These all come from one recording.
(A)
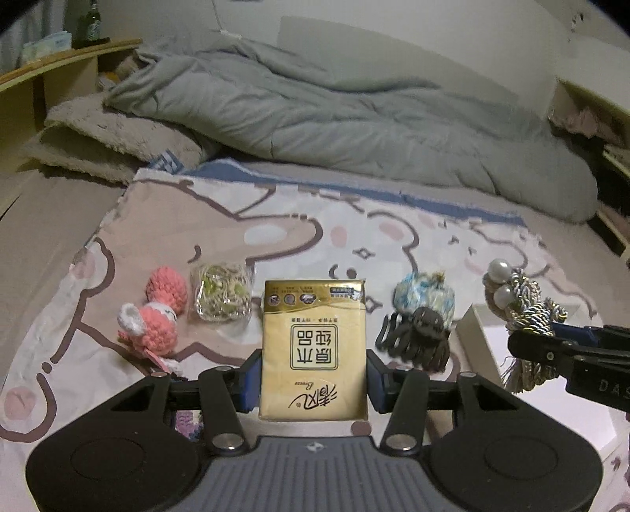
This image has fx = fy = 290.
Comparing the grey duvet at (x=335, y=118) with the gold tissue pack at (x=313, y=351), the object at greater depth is the grey duvet.
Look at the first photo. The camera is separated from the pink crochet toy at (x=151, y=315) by twenty-five centimetres.
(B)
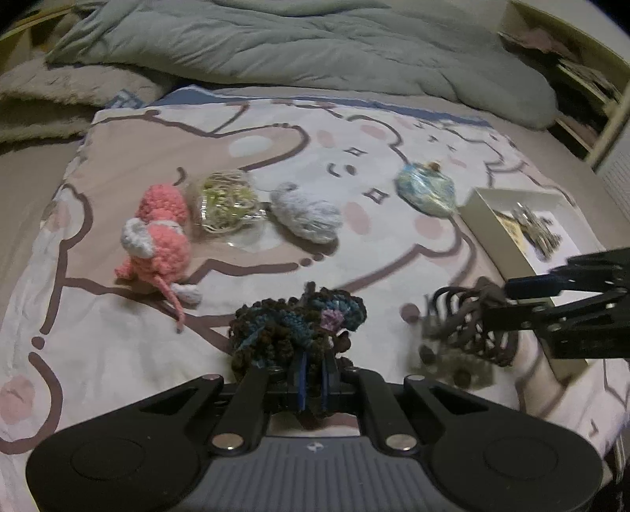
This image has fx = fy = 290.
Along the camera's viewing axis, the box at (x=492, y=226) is thirty-two centimetres out.
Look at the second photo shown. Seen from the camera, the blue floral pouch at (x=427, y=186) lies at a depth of thirty-five centimetres.
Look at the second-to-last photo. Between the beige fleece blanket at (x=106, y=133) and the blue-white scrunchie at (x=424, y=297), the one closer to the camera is the blue-white scrunchie.
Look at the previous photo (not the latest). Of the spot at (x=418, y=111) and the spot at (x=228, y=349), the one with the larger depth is the spot at (x=418, y=111).
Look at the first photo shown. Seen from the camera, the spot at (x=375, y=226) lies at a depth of fifty-one centimetres.
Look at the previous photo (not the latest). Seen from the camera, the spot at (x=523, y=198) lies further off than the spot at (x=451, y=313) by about forty-two centimetres.
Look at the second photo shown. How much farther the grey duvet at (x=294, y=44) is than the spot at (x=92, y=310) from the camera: thirty-two centimetres.
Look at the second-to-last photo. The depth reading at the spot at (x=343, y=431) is twenty-six centimetres.
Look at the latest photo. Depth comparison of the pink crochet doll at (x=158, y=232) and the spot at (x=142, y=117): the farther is the spot at (x=142, y=117).
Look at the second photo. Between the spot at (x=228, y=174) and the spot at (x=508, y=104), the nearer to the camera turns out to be the spot at (x=228, y=174).
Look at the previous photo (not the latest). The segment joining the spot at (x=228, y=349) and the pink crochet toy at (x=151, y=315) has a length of nine centimetres.
